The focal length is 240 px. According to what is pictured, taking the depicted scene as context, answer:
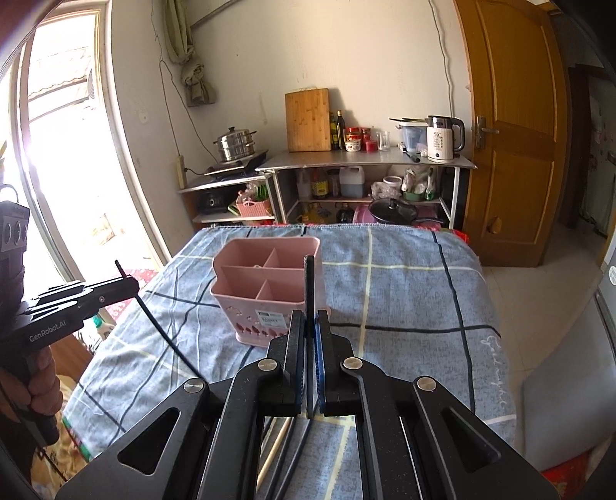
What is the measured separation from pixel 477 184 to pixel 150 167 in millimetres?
1978

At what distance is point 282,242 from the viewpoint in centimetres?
34.1

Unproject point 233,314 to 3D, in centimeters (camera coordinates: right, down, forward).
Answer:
(-10.4, 8.0, 32.2)

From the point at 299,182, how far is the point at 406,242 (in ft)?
3.908

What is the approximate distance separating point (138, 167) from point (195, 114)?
666 mm

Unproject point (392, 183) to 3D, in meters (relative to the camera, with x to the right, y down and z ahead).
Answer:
(0.547, -0.477, 1.396)

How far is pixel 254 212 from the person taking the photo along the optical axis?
142.7 cm

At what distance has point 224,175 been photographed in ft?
4.446

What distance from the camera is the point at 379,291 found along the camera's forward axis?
402 millimetres

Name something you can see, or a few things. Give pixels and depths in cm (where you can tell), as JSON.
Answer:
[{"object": "window", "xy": [57, 153]}, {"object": "pink divided basket", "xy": [239, 307], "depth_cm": 30.6}]

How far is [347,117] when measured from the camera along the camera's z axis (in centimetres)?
135.4

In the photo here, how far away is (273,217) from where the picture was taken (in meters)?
1.426

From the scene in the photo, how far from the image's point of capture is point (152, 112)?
3.537 feet

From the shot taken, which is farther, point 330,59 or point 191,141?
point 191,141

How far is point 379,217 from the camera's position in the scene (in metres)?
1.255

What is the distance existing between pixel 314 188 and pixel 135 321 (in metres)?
1.386

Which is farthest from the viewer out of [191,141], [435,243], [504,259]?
[191,141]

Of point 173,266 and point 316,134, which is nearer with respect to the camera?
point 173,266
